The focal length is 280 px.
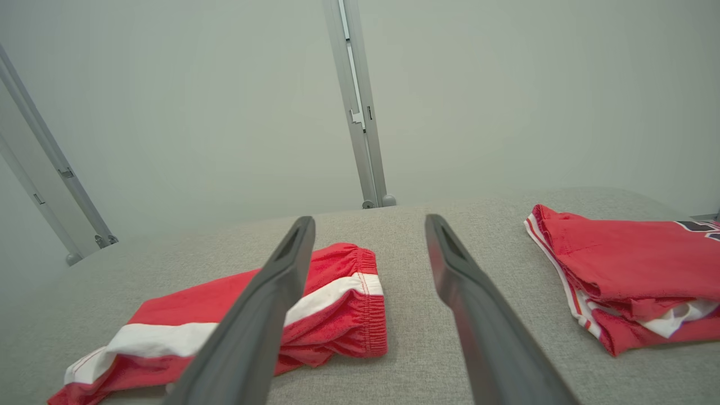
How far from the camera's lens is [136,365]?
0.23 m

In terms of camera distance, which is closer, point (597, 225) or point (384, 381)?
point (384, 381)

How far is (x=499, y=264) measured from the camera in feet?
0.98

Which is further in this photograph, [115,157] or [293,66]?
[115,157]

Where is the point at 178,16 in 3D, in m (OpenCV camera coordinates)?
(-0.454, -0.465, 0.682)

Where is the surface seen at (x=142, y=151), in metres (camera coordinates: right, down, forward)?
(-0.678, -0.154, 0.855)

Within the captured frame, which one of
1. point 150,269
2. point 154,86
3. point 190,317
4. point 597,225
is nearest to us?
point 190,317

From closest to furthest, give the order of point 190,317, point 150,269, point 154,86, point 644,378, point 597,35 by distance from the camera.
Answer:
point 644,378 → point 190,317 → point 150,269 → point 597,35 → point 154,86

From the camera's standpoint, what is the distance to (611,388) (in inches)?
6.98

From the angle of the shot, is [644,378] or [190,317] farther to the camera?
[190,317]

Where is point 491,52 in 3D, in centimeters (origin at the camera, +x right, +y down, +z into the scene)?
(30.9, -34.4, 63.3)

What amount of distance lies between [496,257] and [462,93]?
50.4 cm

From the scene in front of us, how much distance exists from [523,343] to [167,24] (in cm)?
95.6

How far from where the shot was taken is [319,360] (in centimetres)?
22.9

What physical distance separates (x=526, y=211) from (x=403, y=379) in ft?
0.97

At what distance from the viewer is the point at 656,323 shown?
0.19m

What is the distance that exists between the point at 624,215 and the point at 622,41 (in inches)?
19.88

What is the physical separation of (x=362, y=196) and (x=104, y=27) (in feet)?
2.76

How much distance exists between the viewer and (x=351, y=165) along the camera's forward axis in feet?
2.60

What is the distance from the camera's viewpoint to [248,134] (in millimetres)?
793

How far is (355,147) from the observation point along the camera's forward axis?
771mm

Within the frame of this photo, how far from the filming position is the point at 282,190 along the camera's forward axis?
85.3cm

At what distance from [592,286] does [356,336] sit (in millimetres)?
194
